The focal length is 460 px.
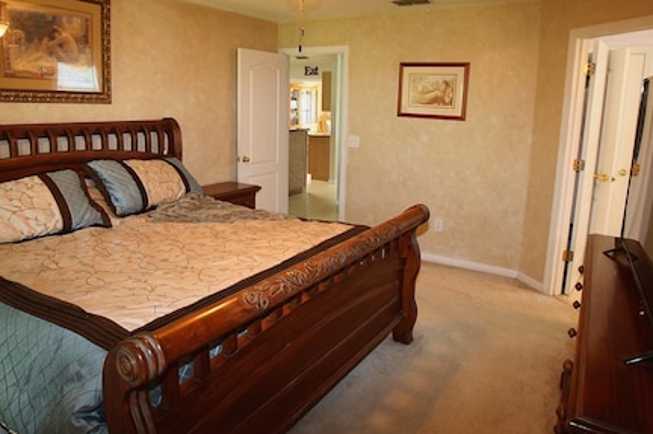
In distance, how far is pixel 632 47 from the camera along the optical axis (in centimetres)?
365

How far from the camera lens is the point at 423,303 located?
3754 mm

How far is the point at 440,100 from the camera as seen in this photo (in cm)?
434

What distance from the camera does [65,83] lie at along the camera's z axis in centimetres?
317

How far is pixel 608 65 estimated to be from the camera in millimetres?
3582

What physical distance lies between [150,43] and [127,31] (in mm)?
218

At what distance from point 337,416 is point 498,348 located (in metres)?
1.27

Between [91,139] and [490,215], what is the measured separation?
3.43 m

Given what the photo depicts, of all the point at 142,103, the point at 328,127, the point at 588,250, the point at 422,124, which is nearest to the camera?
the point at 588,250

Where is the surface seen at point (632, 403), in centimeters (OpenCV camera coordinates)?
(75, 45, 124)

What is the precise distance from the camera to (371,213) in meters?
4.96

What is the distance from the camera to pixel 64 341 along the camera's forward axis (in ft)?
5.17

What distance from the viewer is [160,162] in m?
3.52

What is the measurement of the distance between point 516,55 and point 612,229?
5.52 feet

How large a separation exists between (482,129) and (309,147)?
5.36 meters

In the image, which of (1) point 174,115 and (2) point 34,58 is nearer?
(2) point 34,58

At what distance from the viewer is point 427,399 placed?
257 centimetres

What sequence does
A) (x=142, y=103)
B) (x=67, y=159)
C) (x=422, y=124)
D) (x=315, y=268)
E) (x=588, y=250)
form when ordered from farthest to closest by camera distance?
1. (x=422, y=124)
2. (x=142, y=103)
3. (x=67, y=159)
4. (x=588, y=250)
5. (x=315, y=268)

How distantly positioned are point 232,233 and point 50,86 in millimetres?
1711

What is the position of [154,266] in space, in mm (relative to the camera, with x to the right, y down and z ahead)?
(-826, 234, 2216)

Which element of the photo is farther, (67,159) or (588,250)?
(67,159)

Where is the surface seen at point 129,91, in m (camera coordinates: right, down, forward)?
(-1.60, -1.02, 3.60)

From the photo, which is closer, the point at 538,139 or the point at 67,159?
the point at 67,159
